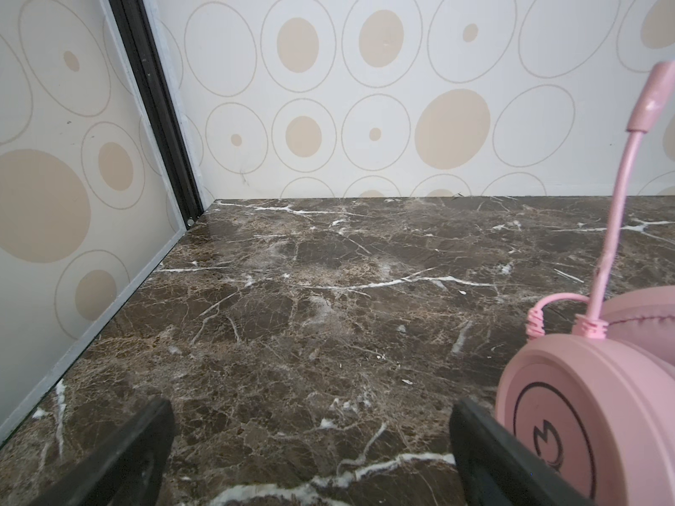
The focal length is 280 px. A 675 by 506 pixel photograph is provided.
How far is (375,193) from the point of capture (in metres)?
0.491

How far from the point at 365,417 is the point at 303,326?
93 millimetres

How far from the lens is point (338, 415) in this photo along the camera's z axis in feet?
0.669

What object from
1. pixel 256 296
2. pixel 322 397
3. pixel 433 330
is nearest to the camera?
pixel 322 397

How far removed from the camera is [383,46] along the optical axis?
1.270ft

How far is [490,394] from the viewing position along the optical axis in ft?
0.721

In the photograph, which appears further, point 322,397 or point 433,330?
point 433,330

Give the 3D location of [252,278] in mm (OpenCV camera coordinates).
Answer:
(-100, 27, 322)

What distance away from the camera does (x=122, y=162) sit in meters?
0.362

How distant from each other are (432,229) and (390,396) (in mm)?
244

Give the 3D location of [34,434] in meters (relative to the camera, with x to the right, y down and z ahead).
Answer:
(-0.221, 0.124, 0.186)

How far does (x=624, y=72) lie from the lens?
1.319 feet

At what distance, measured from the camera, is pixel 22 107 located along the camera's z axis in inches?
9.54

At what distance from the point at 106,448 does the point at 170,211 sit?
1.571 ft

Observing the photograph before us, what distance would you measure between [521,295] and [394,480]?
0.700 feet

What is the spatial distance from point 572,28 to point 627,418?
451 mm

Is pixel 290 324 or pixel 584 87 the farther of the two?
pixel 584 87

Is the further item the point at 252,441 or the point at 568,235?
the point at 568,235

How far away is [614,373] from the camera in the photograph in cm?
12.1

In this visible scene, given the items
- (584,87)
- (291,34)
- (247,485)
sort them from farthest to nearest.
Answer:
(584,87) > (291,34) > (247,485)

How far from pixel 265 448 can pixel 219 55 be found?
45.4cm

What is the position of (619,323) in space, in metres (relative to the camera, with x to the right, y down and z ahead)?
(0.134, 0.031, 0.149)

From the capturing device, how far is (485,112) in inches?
16.86
